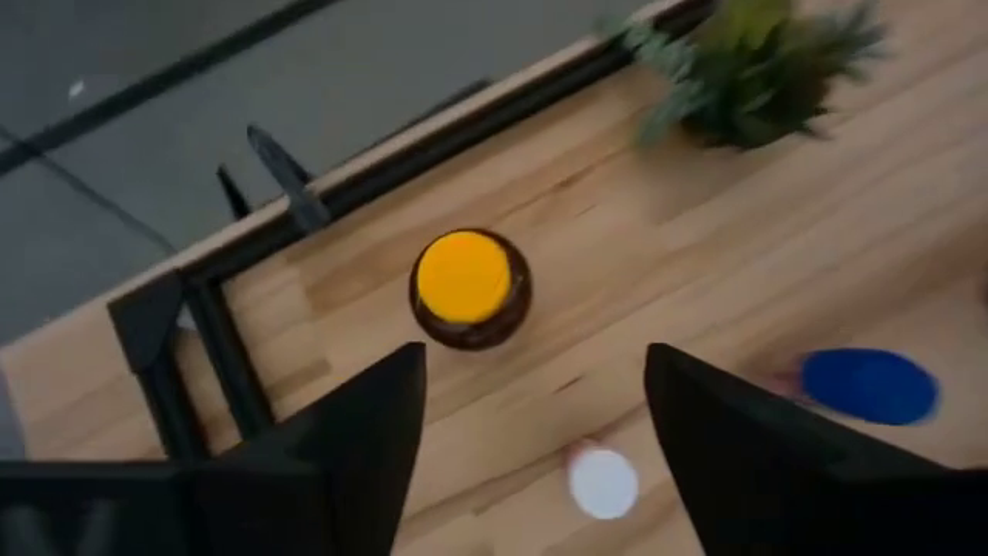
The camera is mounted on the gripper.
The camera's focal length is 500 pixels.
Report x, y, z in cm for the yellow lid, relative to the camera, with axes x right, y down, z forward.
(-1.6, -0.6, 24.9)
